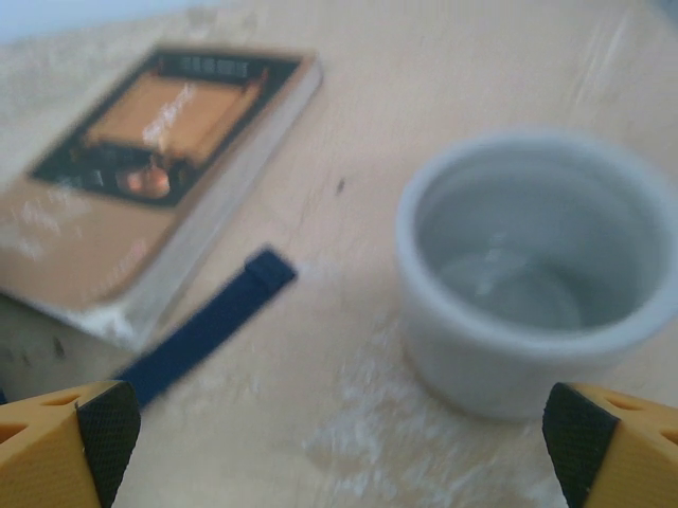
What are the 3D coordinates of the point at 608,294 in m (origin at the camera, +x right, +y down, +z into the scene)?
(0.096, 0.015, 0.147)

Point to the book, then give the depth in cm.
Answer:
[159, 138], 24.7 cm

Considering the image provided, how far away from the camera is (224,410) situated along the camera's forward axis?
170 millimetres

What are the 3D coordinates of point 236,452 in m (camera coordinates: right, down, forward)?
(-0.040, 0.078, 0.160)

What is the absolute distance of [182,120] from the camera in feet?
0.831

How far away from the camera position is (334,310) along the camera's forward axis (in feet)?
0.616

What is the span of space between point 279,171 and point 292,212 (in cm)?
3.3

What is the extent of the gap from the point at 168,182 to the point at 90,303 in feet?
0.244

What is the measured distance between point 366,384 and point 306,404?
25 millimetres

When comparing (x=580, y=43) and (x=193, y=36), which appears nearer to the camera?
(x=580, y=43)

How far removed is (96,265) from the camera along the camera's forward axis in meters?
0.194

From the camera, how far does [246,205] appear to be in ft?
0.757

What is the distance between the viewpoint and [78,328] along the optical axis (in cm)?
20.1

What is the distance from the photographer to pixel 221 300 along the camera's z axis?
19.9 centimetres

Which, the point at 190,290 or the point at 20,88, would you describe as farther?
the point at 20,88

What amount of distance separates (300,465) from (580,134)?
218 mm

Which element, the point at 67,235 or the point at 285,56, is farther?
the point at 285,56

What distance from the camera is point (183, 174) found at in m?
0.224
